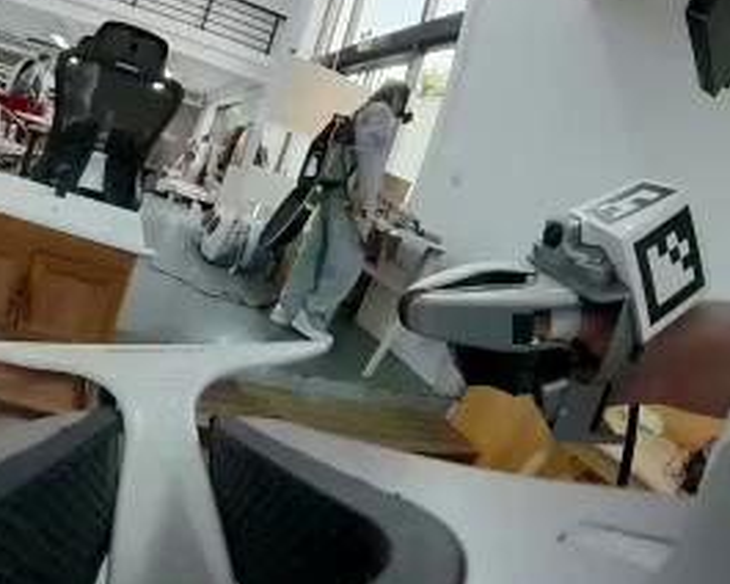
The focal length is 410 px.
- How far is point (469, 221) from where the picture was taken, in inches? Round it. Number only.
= 117
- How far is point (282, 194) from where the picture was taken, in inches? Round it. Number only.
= 154
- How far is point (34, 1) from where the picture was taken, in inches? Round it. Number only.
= 156
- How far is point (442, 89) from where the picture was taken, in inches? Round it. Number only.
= 153
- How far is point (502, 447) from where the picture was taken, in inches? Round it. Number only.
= 90
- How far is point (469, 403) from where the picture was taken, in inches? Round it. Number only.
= 100
